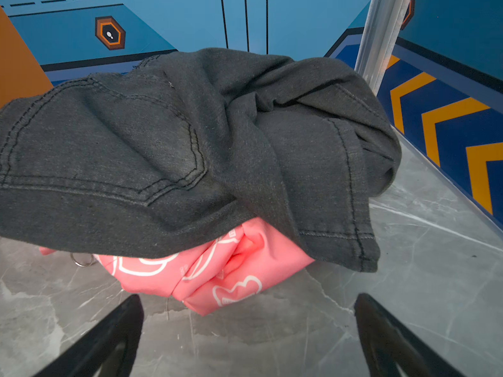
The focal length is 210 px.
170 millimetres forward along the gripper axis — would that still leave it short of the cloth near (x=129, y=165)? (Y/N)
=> N
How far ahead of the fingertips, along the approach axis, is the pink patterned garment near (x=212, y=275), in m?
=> The pink patterned garment near (x=212, y=275): 0.036 metres.
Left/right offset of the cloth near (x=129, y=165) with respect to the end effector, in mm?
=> 75 millimetres to the left.
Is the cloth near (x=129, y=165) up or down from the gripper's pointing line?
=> For pointing at the cloth near (x=129, y=165), the required vertical shift in the gripper's own frame is up.
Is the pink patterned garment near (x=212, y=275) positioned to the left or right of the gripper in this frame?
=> Left, as far as I can tell.
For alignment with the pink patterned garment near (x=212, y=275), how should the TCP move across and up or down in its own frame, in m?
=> Shift 0.022 metres to the left and 0.024 metres down.
